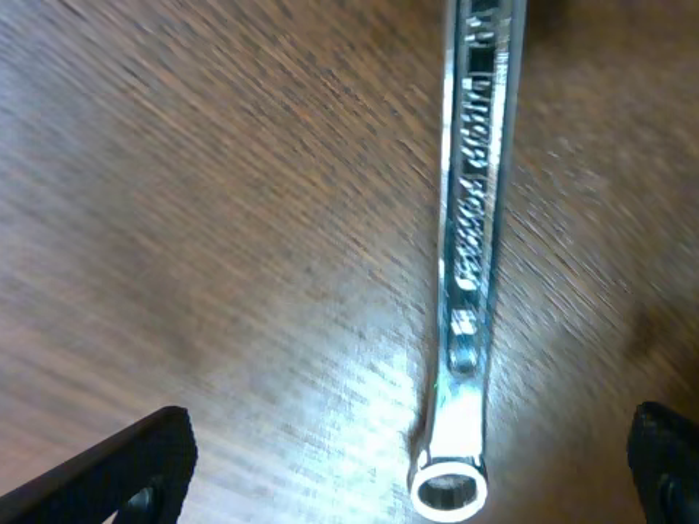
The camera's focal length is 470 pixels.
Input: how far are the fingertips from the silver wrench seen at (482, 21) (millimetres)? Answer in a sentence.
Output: Distance from the claw tips to the silver wrench seen at (482, 21) is estimated at 75 mm.
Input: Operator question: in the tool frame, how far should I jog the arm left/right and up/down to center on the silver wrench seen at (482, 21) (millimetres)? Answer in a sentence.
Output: The sideways and vertical offset from the gripper's axis to the silver wrench seen at (482, 21) is 11 mm to the right and 74 mm up.
